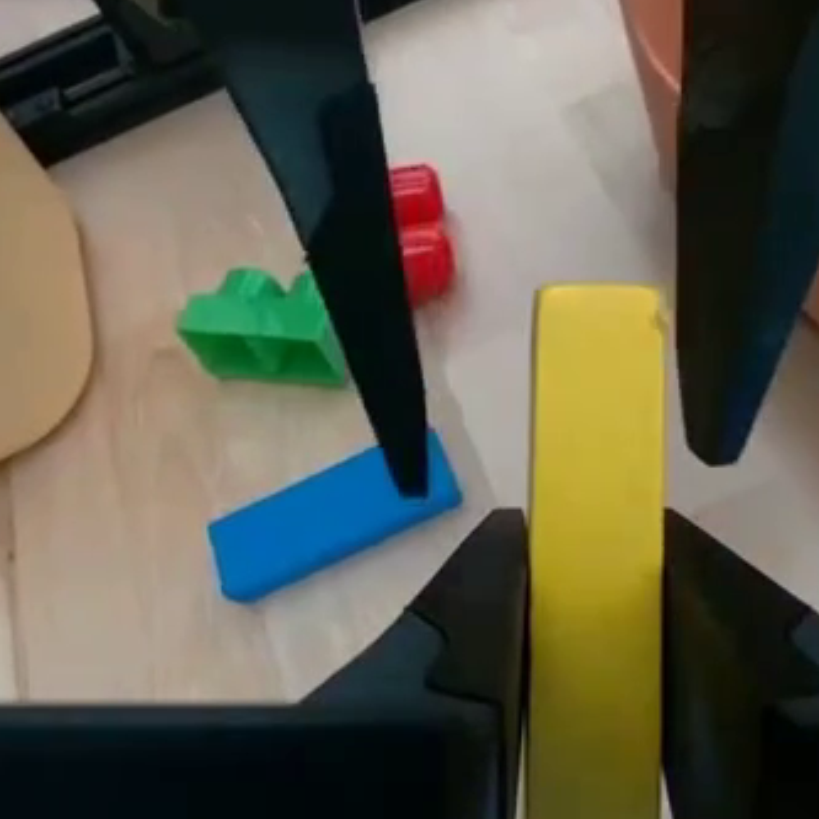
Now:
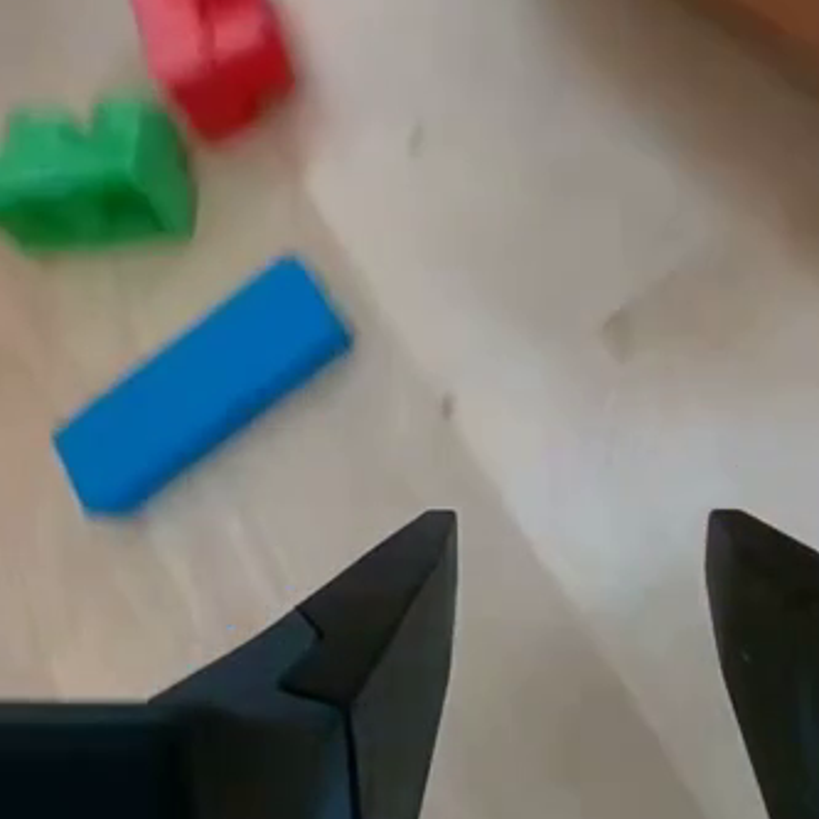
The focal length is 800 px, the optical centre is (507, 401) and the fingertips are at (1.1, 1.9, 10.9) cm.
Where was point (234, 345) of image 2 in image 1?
[371, 485]
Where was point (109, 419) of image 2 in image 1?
[259, 522]
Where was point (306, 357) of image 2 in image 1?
[427, 505]
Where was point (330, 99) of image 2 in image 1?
[477, 304]
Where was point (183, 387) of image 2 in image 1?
[324, 509]
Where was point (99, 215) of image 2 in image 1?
[279, 355]
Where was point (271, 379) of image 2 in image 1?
[398, 517]
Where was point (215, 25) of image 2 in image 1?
[402, 235]
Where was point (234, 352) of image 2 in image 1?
[370, 491]
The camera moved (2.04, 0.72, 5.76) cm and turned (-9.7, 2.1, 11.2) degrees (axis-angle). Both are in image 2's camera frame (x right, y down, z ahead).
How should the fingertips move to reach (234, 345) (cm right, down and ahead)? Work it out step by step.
Match in image 1: (371, 485)
Lens distortion: small
Corrected for the turn = (371, 485) rotated by (9.7, -2.1, -11.2) degrees = (347, 378)
Parallax in x = 347 - 234 = 113 px
Pixels from centre = 347 - 507 = -160 px
Depth = (focal length * move right - pixels from centre * move ahead) / parallax = (800 * 2.04 - (-160) * 5.76) / 113 = (1632 - (-921.6)) / 113 = 2553.6 / 113 = 22.6 cm
Right of the camera = (x - centre x) * depth / focal length = (234 - 507) * 22.6 / 800 = -7.7 cm
Down from the camera = (y - centre y) * depth / focal length = (345 - 401) * 22.6 / 800 = -1.6 cm
Offset = (right, down, depth) - fingertips = (-7.7, -1.6, 22.6) - (1.1, 1.9, 10.9) = (-8.8, -3.5, 11.7) cm
Would the fingertips close on that exact spot? no
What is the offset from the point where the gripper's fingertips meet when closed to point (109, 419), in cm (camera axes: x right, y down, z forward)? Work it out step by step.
Match in image 1: (259, 522)
Lens distortion: small
Corrected for the turn = (259, 522) rotated by (9.7, -2.1, -11.2) degrees = (246, 435)
Parallax in x = 246 - 109 = 137 px
Pixels from centre = 246 - 507 = -261 px
Depth = (focal length * move right - pixels from centre * move ahead) / parallax = (800 * 2.04 - (-261) * 5.76) / 137 = (1632 - (-1503.36)) / 137 = 3135.36 / 137 = 22.9 cm
Right of the camera = (x - centre x) * depth / focal length = (109 - 507) * 22.9 / 800 = -11.4 cm
Down from the camera = (y - centre y) * depth / focal length = (419 - 401) * 22.9 / 800 = 0.5 cm
Offset = (right, down, depth) - fingertips = (-11.4, 0.5, 22.9) - (1.1, 1.9, 10.9) = (-12.5, -1.4, 12.0) cm
Would the fingertips close on that exact spot? no
